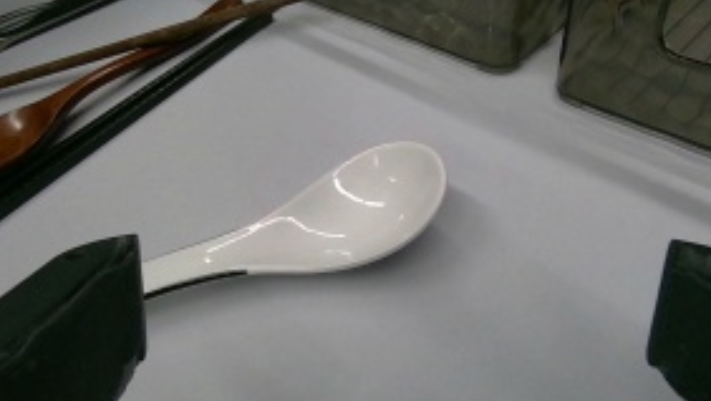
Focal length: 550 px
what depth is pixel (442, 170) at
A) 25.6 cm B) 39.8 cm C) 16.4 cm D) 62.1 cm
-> C
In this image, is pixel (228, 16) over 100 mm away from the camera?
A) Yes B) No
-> A
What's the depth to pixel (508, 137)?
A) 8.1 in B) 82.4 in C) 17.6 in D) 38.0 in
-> A
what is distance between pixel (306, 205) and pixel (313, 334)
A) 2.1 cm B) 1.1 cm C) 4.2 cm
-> C
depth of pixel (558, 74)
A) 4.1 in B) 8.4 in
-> B
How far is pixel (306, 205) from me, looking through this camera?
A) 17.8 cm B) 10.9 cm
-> A
